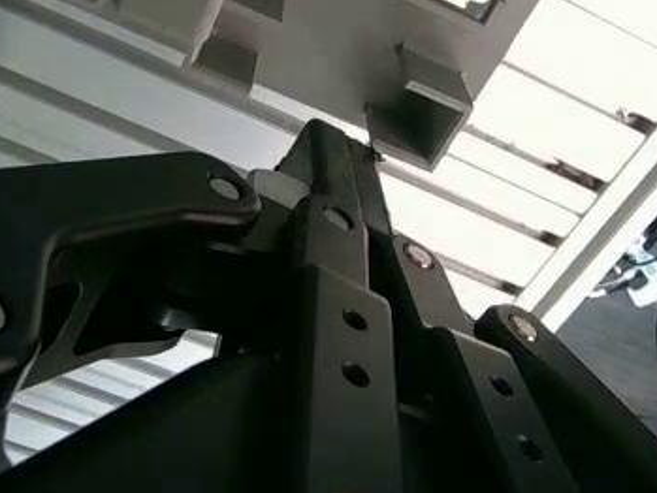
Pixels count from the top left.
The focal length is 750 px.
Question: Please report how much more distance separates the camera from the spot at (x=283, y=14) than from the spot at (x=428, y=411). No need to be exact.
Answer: 245 mm

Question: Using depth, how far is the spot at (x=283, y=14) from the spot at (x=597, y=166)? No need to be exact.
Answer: 186 mm

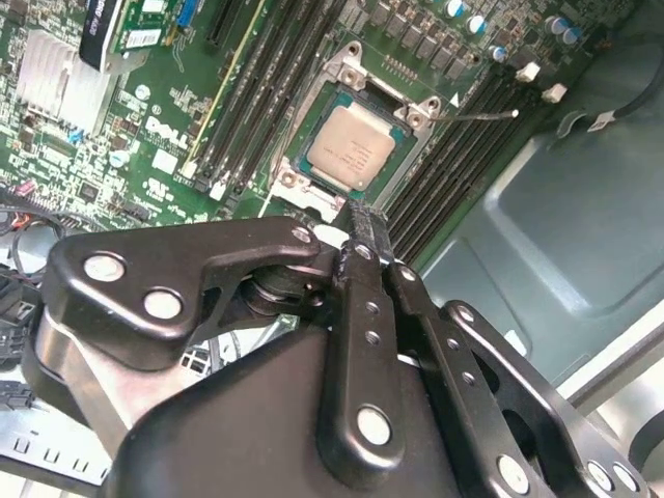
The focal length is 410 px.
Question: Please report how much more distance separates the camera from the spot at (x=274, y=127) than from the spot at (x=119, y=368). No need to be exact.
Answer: 184 mm

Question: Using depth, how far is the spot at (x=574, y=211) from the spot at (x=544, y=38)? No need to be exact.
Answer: 104 mm

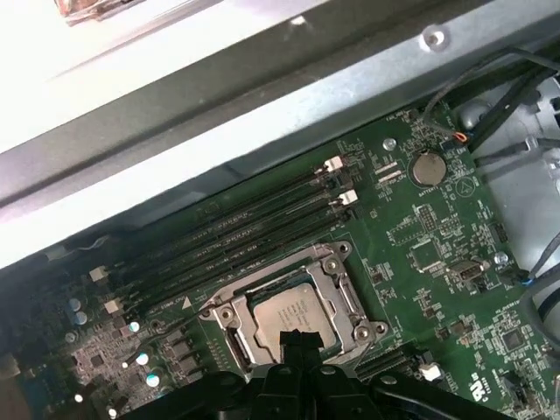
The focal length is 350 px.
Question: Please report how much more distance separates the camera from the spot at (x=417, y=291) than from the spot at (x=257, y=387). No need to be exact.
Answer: 109 mm

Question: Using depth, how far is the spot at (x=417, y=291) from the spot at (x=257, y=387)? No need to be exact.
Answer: 144 mm

